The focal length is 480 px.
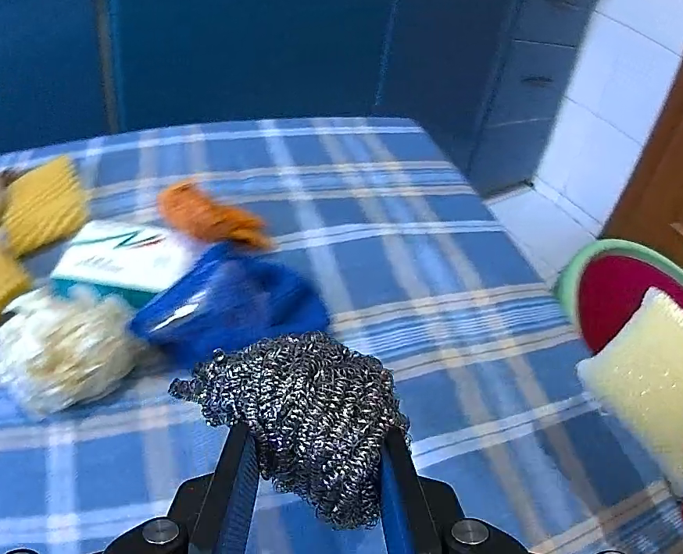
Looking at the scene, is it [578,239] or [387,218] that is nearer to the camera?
[387,218]

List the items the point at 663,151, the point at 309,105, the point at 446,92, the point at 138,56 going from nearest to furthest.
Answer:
the point at 138,56 → the point at 309,105 → the point at 446,92 → the point at 663,151

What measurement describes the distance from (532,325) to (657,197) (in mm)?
1180

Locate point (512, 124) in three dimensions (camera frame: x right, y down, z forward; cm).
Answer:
(45.9, -41.5, 119.6)

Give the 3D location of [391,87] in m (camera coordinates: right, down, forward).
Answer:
(0.095, -0.358, 0.858)

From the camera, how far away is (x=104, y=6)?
46.3 centimetres

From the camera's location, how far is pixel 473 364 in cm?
25.2

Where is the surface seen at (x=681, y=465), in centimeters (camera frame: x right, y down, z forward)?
(13.8, 7.2, 14.7)

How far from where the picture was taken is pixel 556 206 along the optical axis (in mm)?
1450

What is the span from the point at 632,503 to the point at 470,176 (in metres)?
1.128

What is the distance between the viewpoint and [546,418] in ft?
0.760

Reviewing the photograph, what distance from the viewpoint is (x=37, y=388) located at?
0.166m

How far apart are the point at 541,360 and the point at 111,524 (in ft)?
0.786

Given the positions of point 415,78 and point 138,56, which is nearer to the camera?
point 138,56

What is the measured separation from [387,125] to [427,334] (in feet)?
0.857

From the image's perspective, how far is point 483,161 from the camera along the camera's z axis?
123.3 centimetres

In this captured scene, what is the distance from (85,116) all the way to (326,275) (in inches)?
18.27

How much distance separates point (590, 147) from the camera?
4.219 ft

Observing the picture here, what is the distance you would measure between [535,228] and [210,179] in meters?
1.207

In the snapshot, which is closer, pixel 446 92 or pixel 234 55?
pixel 234 55

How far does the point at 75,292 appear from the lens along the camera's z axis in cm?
20.7

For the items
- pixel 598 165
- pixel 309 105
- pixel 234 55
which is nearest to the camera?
pixel 234 55

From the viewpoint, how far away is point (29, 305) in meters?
0.186
